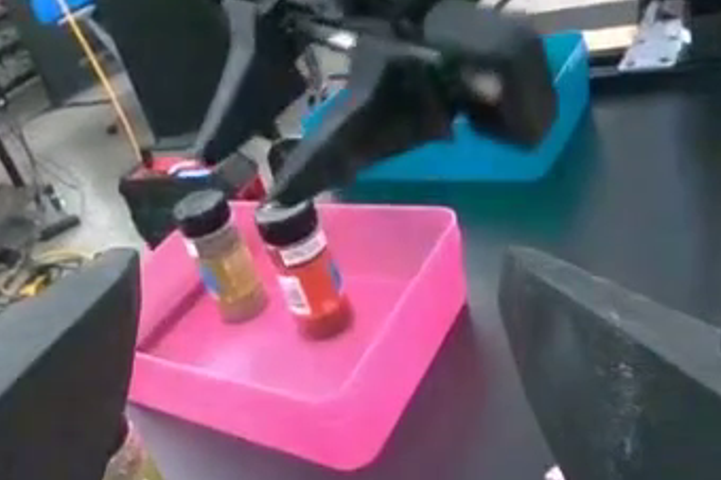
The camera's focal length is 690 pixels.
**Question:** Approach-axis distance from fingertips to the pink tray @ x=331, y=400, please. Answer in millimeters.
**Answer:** 204 mm.

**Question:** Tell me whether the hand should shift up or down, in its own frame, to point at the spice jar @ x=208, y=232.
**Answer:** Move down.

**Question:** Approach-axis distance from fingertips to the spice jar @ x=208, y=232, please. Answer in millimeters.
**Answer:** 389 mm.

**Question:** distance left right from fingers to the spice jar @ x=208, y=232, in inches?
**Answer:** Probably 2.1 in left.

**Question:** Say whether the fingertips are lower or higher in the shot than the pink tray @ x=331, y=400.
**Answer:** In the shot, the fingertips appear higher than the pink tray @ x=331, y=400.

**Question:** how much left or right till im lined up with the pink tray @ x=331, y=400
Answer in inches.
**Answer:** It comes to 1.1 in right.

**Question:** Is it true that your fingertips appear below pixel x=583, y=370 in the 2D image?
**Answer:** No.

